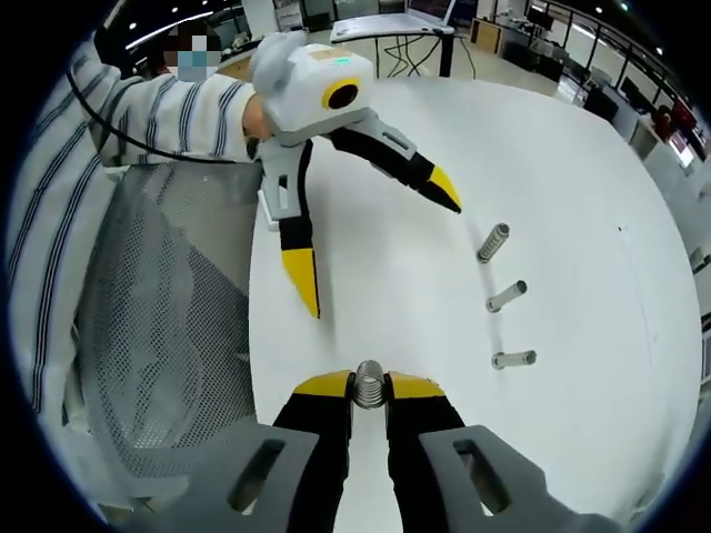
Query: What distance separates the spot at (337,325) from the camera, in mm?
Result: Somewhere near 219 millimetres.
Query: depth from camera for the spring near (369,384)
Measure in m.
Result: The depth is 0.106 metres.
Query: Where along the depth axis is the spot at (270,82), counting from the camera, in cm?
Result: It's roughly 10.3 centimetres from the lens.
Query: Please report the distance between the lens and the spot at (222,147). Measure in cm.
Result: The depth is 18.9 centimetres.
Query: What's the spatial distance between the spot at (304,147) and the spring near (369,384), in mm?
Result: I get 161 millimetres.
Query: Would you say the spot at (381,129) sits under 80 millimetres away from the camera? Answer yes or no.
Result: no
